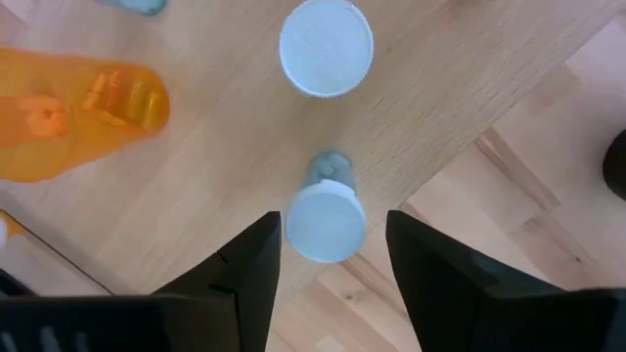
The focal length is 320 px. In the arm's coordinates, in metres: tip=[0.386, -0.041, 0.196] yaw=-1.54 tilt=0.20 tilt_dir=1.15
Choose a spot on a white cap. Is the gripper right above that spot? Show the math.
White cap: at (328, 220)
Where the gripper would land: (341, 227)
Offset right in the image ≈ -0.005 m
Offset up in the image ≈ 0.003 m
Image right, in the arm's axes = (cos(yaw), sin(yaw)) = (cos(-1.54), sin(-1.54)) = (0.031, -1.000)
Image up, in the arm's axes = (-sin(yaw), cos(yaw)) = (1.000, 0.031)
Move = offset right * image right + offset up * image up = -0.005 * (0.031, -1.000) + 0.003 * (1.000, 0.031) = (0.003, 0.005) m
Target = tip + move = (0.386, -0.041) + (0.003, 0.005) = (0.389, -0.036) m
Distance to move = sqrt(0.003^2 + 0.005^2) = 0.006 m
Lined up (within 0.02 m)? 0.006 < 0.02, so yes
